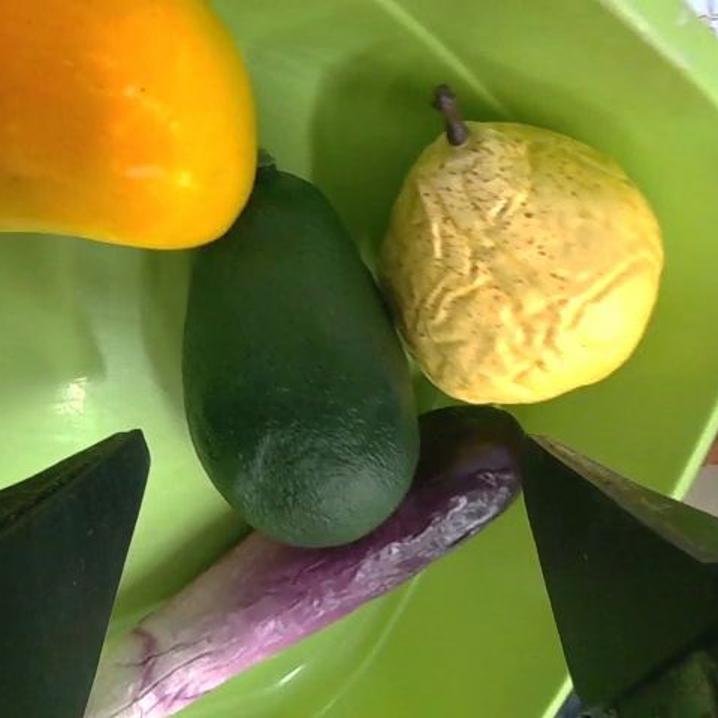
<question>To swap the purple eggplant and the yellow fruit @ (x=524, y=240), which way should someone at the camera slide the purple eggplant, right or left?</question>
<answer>right</answer>
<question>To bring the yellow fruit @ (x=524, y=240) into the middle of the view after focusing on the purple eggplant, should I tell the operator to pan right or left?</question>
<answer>right</answer>
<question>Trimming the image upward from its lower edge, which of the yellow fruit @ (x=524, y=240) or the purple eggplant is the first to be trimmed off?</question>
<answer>the purple eggplant</answer>
